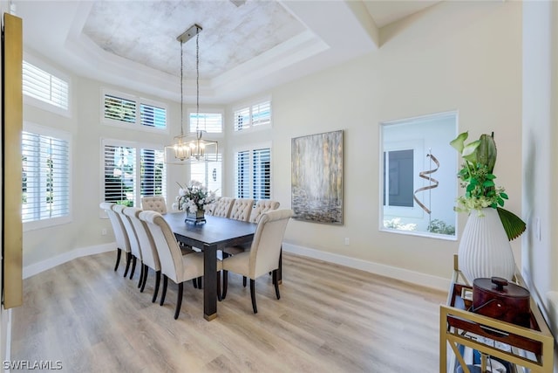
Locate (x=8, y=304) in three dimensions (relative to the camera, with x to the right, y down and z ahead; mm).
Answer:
(-1239, 539, 1102)

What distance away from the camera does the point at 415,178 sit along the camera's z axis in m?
4.57

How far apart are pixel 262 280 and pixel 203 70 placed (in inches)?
175

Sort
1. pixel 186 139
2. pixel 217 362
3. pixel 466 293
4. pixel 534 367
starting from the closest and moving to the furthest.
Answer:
1. pixel 534 367
2. pixel 466 293
3. pixel 217 362
4. pixel 186 139

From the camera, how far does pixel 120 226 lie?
136 inches

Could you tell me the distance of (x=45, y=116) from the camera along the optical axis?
3.91 metres

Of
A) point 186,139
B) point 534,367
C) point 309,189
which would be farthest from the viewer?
point 186,139

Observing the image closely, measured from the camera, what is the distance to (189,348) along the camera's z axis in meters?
2.06

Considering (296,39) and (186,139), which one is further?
(186,139)

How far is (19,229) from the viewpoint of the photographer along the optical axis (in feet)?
3.75

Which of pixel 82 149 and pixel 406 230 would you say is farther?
pixel 82 149

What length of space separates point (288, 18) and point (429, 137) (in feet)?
10.9

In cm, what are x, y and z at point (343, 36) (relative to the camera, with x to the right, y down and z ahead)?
(92, -212, 340)

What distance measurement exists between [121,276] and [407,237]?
4239mm

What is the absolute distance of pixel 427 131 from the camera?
4660 mm

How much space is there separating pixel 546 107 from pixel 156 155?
20.1 ft

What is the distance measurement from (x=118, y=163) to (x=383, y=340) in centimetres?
557

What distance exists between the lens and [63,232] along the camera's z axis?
425 cm

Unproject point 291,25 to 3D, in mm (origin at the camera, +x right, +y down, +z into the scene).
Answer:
(195, -2478, 3719)

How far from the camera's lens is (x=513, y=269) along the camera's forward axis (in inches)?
54.3

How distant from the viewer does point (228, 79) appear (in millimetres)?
5316

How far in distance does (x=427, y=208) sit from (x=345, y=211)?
5.53ft
